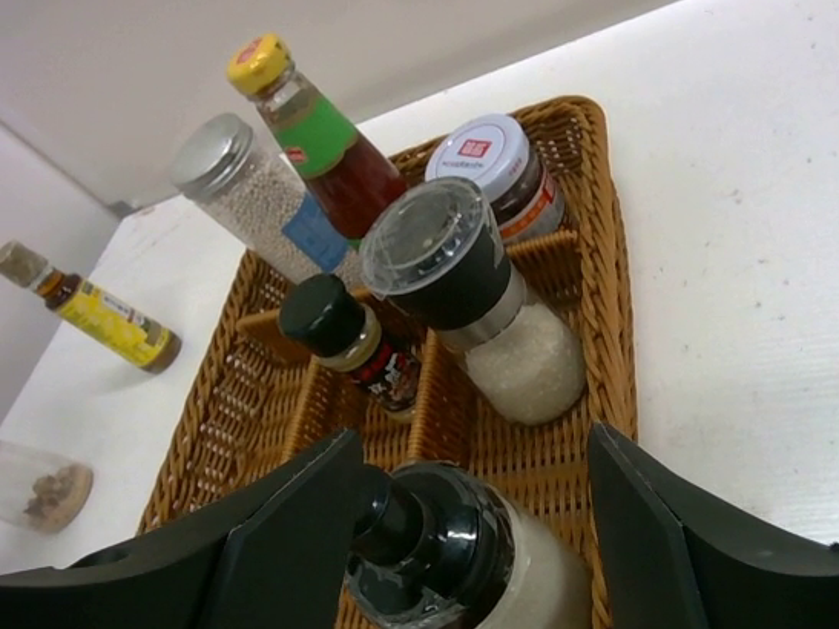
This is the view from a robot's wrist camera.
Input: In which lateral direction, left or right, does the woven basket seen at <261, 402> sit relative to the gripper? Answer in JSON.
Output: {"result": "left"}
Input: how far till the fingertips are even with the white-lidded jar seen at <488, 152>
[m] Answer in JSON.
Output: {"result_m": 0.212}
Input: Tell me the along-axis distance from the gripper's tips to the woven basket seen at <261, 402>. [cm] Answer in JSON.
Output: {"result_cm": 18.0}
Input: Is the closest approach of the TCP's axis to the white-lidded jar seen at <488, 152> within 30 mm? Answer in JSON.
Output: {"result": false}
